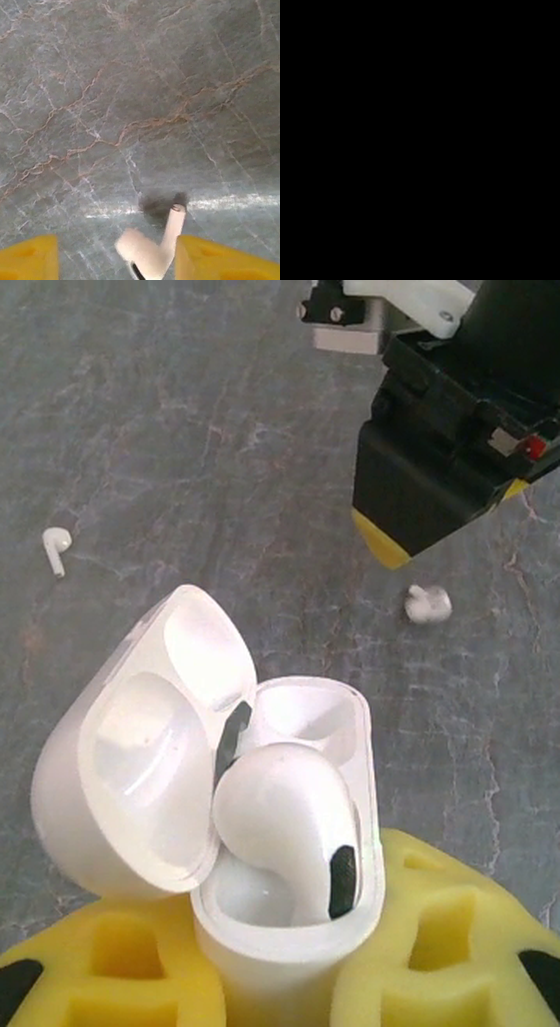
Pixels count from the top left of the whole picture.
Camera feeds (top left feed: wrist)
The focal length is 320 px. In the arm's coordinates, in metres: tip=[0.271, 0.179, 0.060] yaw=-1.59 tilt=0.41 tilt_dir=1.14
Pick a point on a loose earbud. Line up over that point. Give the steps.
Loose earbud: at (153, 251)
Going straight down, the gripper lands at: (156, 186)
Offset right in the image ≈ 0.003 m
Offset up in the image ≈ -0.021 m
Image right, in the arm's axes = (cos(yaw), sin(yaw)) = (cos(-1.59), sin(-1.59)) = (-0.019, -1.000)
Image up, in the arm's axes = (-sin(yaw), cos(yaw)) = (1.000, -0.019)
Move = offset right · image right + offset up · image up = 0.003 · (-0.019, -1.000) + (-0.021) · (1.000, -0.019) = (-0.021, -0.003) m
Goal = tip + move = (0.271, 0.179) + (-0.021, -0.003) = (0.250, 0.176) m
Distance to move = √((-0.021)² + (-0.003)²) = 0.021 m
Lined up already (within 0.02 m)? 0.021 ≥ 0.02, so no
